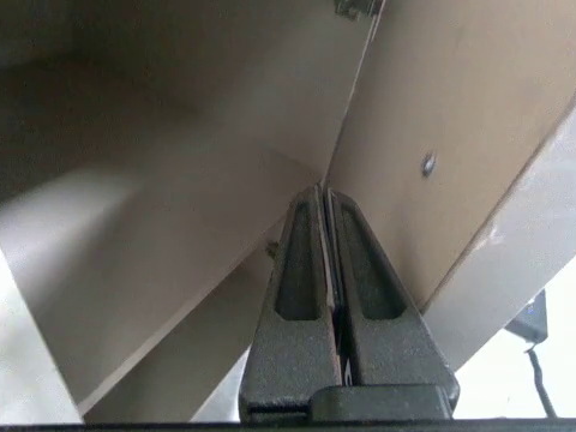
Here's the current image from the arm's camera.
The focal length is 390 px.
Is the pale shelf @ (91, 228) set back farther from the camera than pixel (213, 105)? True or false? false
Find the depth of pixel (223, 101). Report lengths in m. About 0.544 m from the camera.
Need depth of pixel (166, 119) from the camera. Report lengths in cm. I'd say 55.3 cm.
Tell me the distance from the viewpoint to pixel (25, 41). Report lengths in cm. The depth is 56.7 cm.
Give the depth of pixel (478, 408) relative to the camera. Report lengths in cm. Its depth is about 74.6 cm.
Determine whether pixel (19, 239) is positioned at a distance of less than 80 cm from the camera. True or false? true
